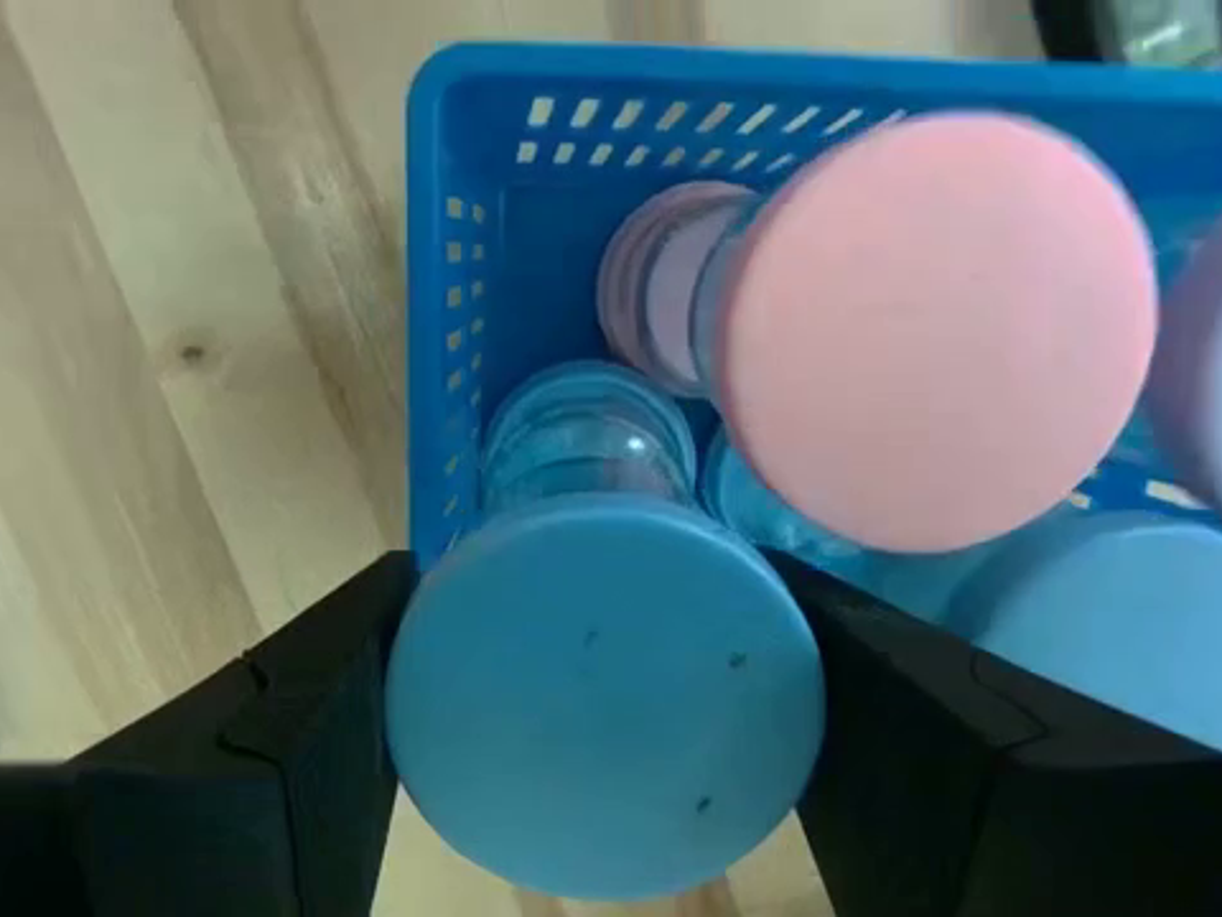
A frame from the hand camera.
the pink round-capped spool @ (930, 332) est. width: 4.4cm
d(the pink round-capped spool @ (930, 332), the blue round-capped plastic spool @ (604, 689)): 4.7cm
